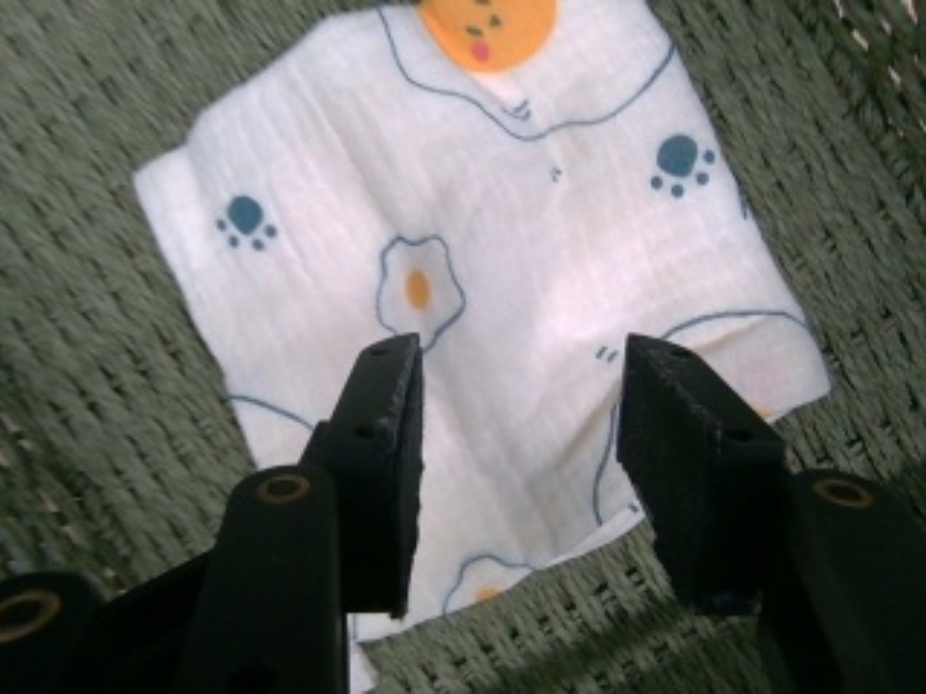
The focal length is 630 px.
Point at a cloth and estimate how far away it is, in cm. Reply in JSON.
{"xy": [458, 189], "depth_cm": 15.4}
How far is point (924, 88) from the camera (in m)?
0.146
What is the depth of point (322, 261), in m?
0.162
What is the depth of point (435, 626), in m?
0.195
